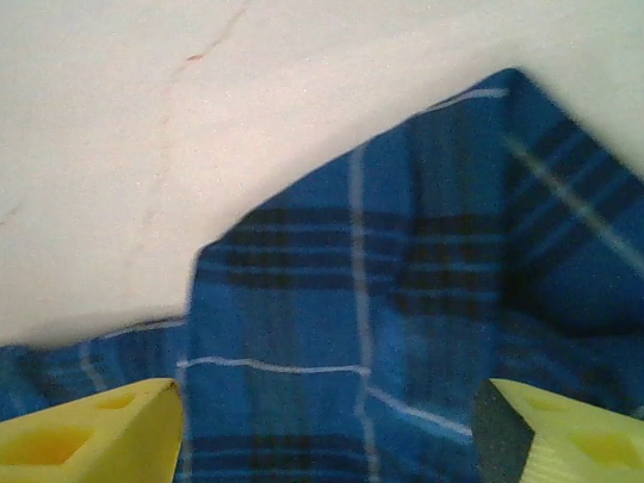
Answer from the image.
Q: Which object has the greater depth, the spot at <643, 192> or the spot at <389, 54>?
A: spot at <389, 54>
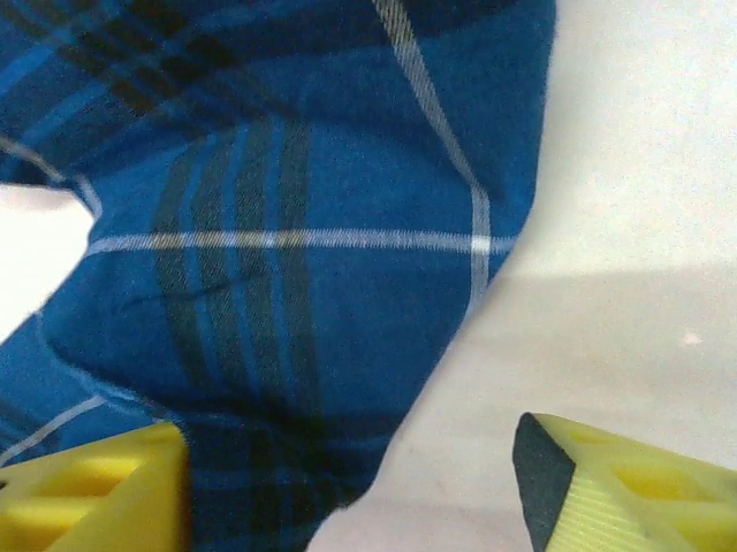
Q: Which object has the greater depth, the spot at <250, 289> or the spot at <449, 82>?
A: spot at <250, 289>
